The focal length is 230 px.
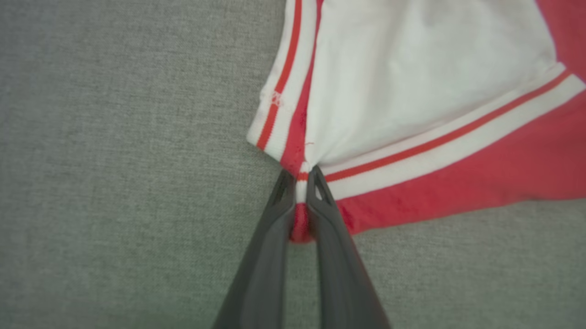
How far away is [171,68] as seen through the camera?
0.350ft

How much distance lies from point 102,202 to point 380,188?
0.405 feet

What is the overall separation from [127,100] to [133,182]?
0.039 metres

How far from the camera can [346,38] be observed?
0.108m

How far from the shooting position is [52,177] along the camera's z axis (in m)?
0.095

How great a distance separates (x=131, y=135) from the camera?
0.101 m

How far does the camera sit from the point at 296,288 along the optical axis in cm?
9.6

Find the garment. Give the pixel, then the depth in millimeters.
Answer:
[426, 91], 100 millimeters

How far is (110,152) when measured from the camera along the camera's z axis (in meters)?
0.099

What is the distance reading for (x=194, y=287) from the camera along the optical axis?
93 mm

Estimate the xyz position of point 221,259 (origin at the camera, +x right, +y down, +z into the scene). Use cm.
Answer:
(-3.1, 4.4, 9.5)

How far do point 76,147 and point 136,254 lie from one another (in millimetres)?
56

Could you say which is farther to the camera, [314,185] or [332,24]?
[332,24]

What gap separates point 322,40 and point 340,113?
38 millimetres

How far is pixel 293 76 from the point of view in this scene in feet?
0.335

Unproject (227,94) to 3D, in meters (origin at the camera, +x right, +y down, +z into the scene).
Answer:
(-0.031, -0.030, 0.106)
